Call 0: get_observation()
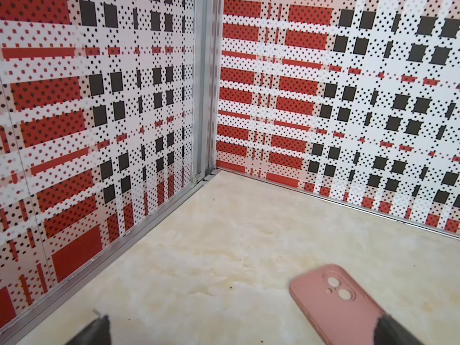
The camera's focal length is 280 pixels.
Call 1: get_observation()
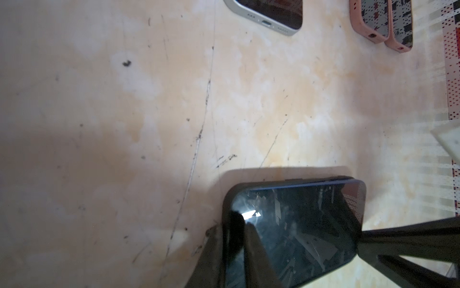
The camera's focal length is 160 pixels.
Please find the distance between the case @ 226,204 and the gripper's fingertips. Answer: 1.7 cm
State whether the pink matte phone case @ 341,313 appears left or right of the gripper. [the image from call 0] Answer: Right
